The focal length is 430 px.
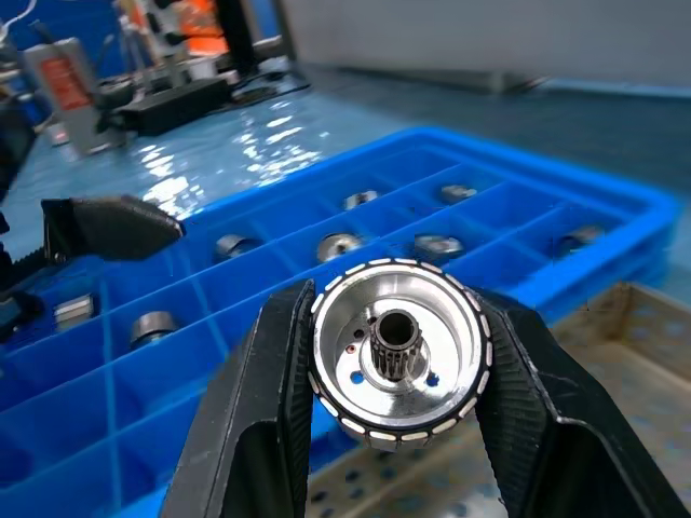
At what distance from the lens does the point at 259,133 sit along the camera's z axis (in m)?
0.677

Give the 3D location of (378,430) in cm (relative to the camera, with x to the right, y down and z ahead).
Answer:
(0.7, 3.0, 7.4)

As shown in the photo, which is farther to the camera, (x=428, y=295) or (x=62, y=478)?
(x=62, y=478)

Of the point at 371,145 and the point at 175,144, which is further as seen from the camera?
the point at 175,144

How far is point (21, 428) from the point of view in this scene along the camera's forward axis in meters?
0.203

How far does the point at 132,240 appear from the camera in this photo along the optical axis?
0.167m

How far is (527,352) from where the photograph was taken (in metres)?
0.069

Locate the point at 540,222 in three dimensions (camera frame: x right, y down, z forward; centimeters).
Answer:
(11.9, -2.2, 25.0)

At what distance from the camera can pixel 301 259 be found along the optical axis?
29.1 cm

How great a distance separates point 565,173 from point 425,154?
125 mm

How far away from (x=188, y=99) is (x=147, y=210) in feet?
2.589

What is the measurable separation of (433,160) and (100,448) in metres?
0.299

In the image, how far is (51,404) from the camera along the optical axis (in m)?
0.205

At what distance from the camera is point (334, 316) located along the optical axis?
85 mm

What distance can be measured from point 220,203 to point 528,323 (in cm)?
27.3

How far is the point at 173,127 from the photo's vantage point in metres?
0.837

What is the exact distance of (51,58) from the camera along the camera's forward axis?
0.702 meters

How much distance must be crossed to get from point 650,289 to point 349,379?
184 millimetres

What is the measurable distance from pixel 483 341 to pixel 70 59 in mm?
876

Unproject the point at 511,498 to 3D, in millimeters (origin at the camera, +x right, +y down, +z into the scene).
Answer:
(29, 40, 70)

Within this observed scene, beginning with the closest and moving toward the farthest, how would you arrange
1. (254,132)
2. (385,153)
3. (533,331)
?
1. (533,331)
2. (385,153)
3. (254,132)

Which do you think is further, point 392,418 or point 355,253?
point 355,253

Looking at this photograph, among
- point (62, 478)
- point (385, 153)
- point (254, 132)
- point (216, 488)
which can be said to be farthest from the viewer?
point (254, 132)
